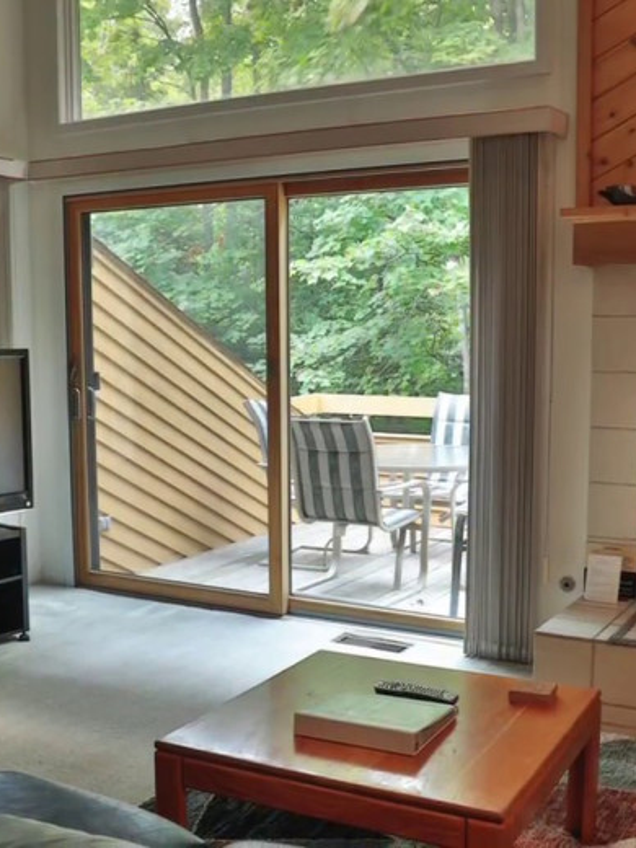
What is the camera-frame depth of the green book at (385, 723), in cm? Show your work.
Opposite edges: (297, 710), (441, 732)
Real size across the line of sight ≈ 29.7 cm
Apparent size = √((441 - 297)² + (732 - 710)²) = 146 px
Focal length ≈ 1090 px
Distance = focal length × real size / apparent size = 1090 × 29.7 / 146 = 221.7 cm
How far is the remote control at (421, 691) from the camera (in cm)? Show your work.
Opposite edges: (374, 685), (459, 698)
Real size across the line of sight ≈ 19.1 cm
Apparent size = √((459 - 374)² + (698 - 685)²) = 86 px
Distance = focal length × real size / apparent size = 1090 × 19.1 / 86 = 242.1 cm
